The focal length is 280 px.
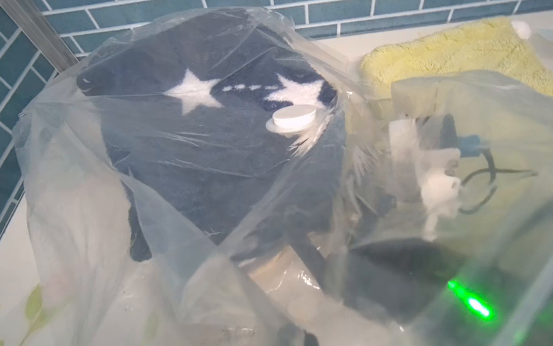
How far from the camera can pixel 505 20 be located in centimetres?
40.3

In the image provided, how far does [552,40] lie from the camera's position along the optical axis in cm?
44.1

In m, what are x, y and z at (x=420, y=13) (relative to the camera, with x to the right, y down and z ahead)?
(0.273, -0.280, 0.519)

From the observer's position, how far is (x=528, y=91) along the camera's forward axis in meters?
0.319

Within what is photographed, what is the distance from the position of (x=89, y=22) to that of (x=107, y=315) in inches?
19.34

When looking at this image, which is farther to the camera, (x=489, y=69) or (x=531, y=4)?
(x=531, y=4)

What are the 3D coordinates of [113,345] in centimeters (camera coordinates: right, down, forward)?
(-16.9, 16.9, 30.9)

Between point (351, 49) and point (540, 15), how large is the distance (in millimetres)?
339

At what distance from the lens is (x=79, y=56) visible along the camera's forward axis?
1.991 ft

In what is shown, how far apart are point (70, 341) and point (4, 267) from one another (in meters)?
0.150

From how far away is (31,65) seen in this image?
543mm

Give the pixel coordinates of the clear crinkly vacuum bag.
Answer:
(74, 189)

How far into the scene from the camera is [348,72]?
471mm

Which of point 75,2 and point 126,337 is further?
point 75,2

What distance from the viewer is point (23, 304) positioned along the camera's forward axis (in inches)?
13.84

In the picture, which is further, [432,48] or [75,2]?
[75,2]

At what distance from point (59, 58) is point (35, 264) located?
38.9cm

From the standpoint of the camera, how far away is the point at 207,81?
15.84 inches
